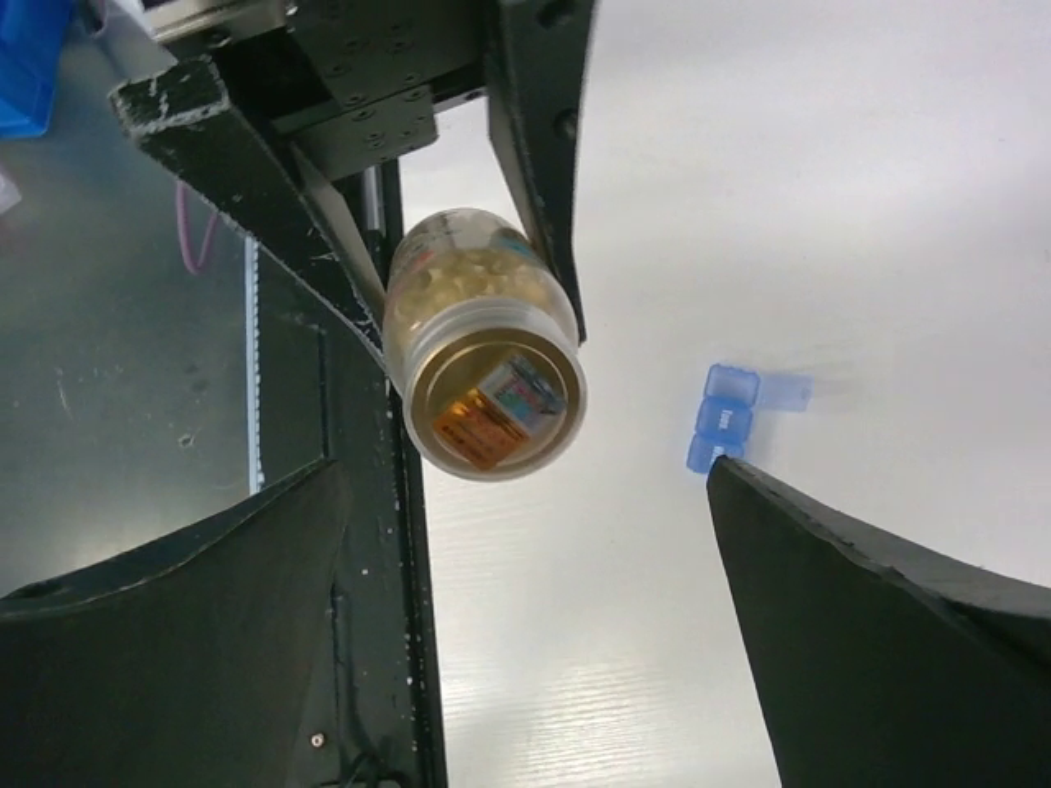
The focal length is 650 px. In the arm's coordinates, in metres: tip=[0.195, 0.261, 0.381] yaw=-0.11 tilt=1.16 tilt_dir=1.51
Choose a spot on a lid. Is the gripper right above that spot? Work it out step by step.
Lid: pixel (495, 389)
Where the gripper would land: (527, 470)
Error right in the image: about -0.006 m
Error up in the image: about 0.015 m
Image right, in the arm's axes = (cos(yaw), sin(yaw)) = (cos(-0.11), sin(-0.11)) = (0.994, -0.110)
Image up, in the arm's axes = (-sin(yaw), cos(yaw)) = (0.110, 0.994)
Move = error right * image right + error up * image up = -0.006 * (0.994, -0.110) + 0.015 * (0.110, 0.994) = (-0.004, 0.016) m
Goal = tip + move = (0.195, 0.261) + (-0.004, 0.016) = (0.191, 0.277) m
Distance to move = sqrt((-0.004)^2 + 0.016^2) = 0.016 m
Lined up (within 0.02 m)? 0.016 < 0.02, so yes
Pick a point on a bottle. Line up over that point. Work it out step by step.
Bottle: pixel (480, 320)
Where the gripper would land: (527, 470)
Error right in the image: about -0.008 m
Error up in the image: about 0.029 m
Image right, in the arm's axes = (cos(yaw), sin(yaw)) = (cos(-0.11), sin(-0.11)) = (0.994, -0.110)
Image up, in the arm's axes = (-sin(yaw), cos(yaw)) = (0.110, 0.994)
Move = error right * image right + error up * image up = -0.008 * (0.994, -0.110) + 0.029 * (0.110, 0.994) = (-0.005, 0.030) m
Goal = tip + move = (0.195, 0.261) + (-0.005, 0.030) = (0.190, 0.291) m
Distance to move = sqrt((-0.005)^2 + 0.030^2) = 0.030 m
Lined up before the move (within 0.02 m)? 0.030 >= 0.02, so no
